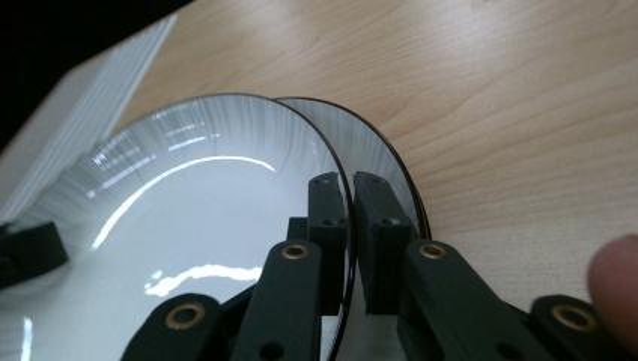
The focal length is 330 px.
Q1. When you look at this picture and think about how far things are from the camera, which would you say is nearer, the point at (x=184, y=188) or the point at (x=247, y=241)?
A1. point at (x=247, y=241)

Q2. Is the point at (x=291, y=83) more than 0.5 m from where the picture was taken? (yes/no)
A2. No

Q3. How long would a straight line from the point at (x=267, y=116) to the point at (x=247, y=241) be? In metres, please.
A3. 0.065

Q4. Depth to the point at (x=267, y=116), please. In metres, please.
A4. 0.169

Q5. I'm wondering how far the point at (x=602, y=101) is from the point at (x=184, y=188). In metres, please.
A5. 0.208

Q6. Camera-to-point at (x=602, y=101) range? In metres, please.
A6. 0.133

